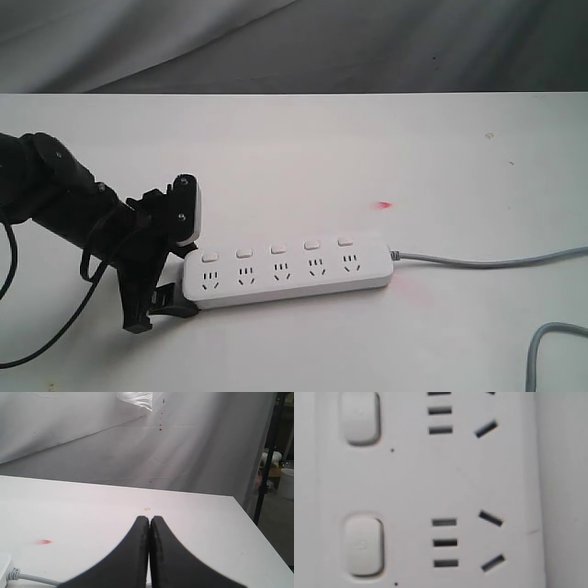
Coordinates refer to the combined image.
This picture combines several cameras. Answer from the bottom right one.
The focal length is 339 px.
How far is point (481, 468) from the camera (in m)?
0.099
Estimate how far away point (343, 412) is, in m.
0.103
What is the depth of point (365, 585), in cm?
9.8
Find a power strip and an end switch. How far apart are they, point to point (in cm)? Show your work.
Power strip: pixel (429, 528), depth ≈ 9.8 cm
End switch: pixel (362, 544), depth ≈ 9.9 cm
Gap in the image plane ≈ 2.0 cm
Depth gap = 9.9 - 9.8 = 0.1 cm
Total distance = √(gap in the image plane² + depth gap²) = √(2.0² + 0.1²) = 2.0 cm
